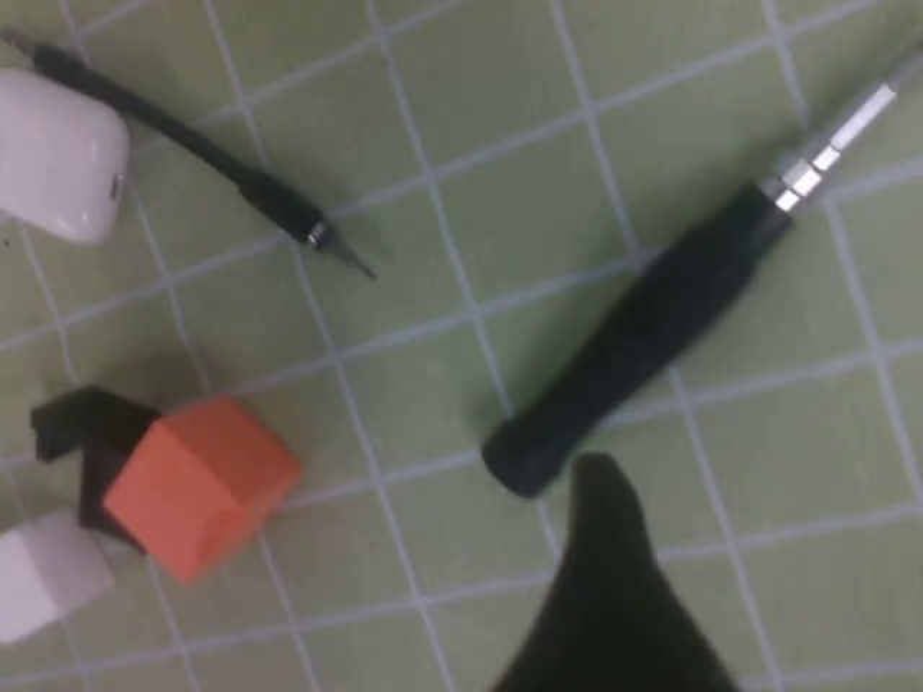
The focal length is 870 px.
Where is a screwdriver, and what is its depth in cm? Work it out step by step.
Location: (700, 274)
Opposite edges: (684, 235), (740, 291)
Apparent size = √((740 − 684)² + (291 − 235)²) = 79 px
Physical size ≈ 2.0 cm
Depth = focal length × physical size / apparent size = 870 × 2.0 / 79 = 22.0 cm
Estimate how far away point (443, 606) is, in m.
0.277
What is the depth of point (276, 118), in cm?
26.4
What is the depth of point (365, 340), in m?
0.269
